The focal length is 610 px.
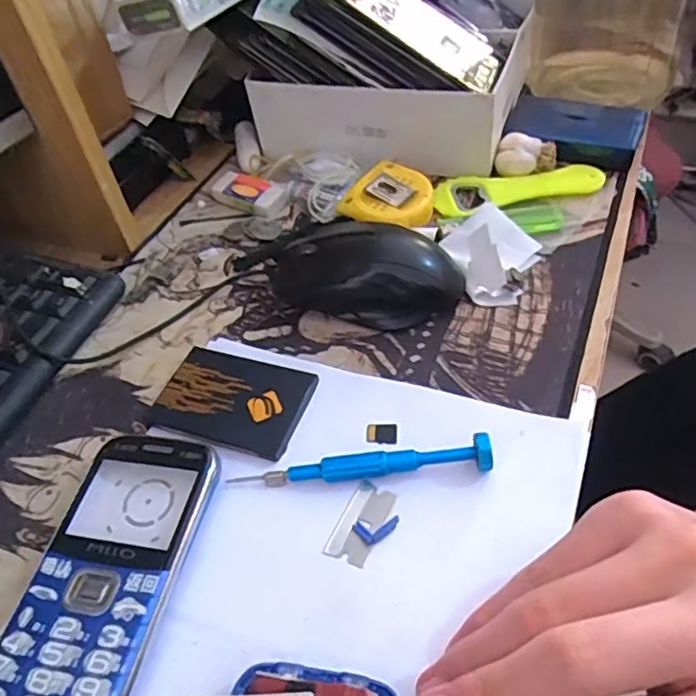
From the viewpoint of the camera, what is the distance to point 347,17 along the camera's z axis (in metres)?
0.39

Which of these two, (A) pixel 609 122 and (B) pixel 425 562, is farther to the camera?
(A) pixel 609 122

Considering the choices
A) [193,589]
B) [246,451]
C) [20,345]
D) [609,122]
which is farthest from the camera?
[609,122]

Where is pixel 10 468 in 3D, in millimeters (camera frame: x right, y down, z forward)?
(-170, 60, 309)

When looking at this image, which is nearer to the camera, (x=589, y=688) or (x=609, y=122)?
(x=589, y=688)

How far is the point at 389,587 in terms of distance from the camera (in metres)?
0.25

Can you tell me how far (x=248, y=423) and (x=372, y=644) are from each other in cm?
11.9

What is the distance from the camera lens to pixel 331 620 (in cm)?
24.3

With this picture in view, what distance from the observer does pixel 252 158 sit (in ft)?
1.50

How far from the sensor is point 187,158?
19.99 inches

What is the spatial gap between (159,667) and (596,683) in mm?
160

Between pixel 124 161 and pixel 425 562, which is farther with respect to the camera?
pixel 124 161

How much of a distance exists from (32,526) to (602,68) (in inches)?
21.20

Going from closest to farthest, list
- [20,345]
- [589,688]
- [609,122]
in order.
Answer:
[589,688]
[20,345]
[609,122]

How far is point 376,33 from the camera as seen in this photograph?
0.39 m

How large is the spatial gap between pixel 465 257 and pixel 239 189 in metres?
0.17

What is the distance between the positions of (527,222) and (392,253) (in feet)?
0.34

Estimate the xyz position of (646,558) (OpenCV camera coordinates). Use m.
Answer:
(0.095, 0.067, 0.195)

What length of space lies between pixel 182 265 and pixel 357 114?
161 millimetres

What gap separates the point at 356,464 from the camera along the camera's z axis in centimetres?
28.0

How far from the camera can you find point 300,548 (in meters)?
0.26

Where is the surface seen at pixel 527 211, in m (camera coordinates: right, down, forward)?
(0.117, -0.089, 0.400)

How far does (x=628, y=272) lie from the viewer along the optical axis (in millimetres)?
1444
